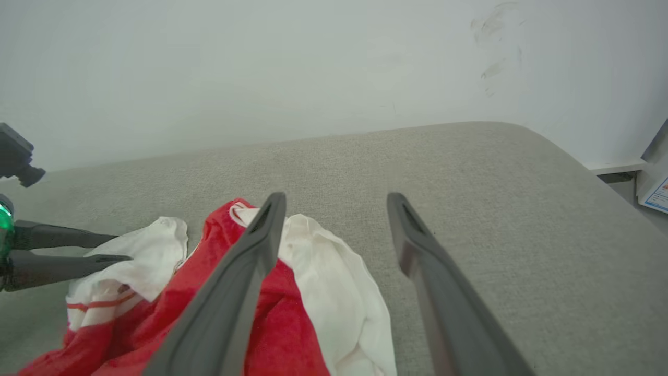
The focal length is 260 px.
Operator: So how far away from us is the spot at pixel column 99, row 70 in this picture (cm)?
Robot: About 50.7 centimetres.
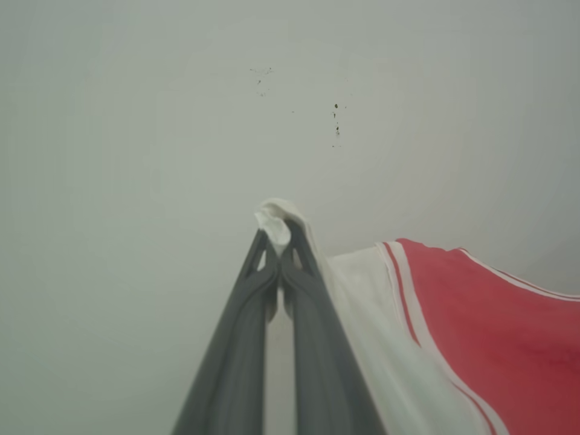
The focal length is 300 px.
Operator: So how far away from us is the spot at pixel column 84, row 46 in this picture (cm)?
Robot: About 32.5 centimetres.
